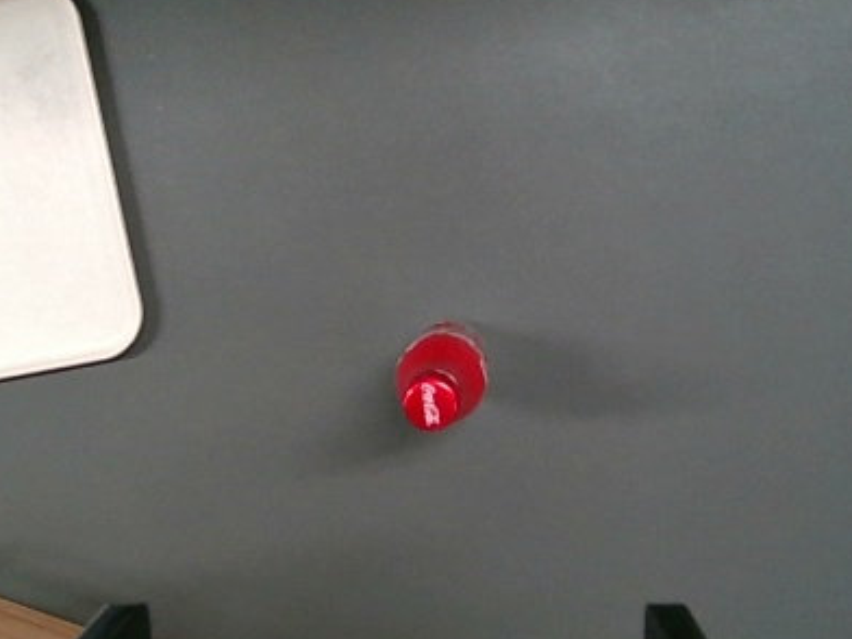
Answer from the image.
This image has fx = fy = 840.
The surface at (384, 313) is 0 cm above the tabletop.
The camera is 59 cm above the tabletop.
